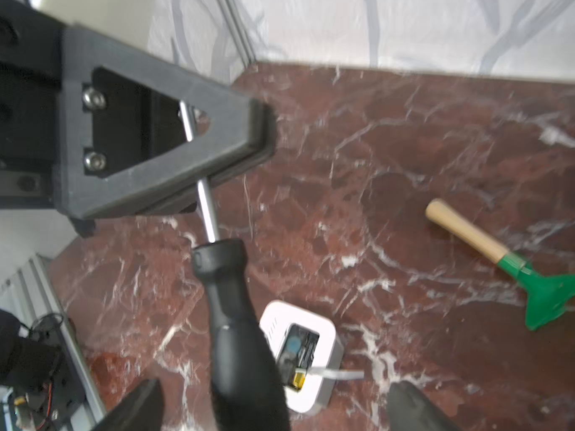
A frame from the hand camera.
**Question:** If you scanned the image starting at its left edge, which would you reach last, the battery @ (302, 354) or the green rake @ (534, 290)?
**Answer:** the green rake

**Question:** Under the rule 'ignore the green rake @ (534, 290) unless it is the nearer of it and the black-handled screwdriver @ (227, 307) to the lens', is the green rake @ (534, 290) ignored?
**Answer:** yes

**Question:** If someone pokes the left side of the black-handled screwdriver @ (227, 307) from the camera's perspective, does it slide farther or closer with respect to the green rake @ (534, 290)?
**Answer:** closer

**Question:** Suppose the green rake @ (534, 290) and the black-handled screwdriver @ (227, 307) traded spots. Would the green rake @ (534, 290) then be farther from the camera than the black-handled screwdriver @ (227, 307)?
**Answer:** no

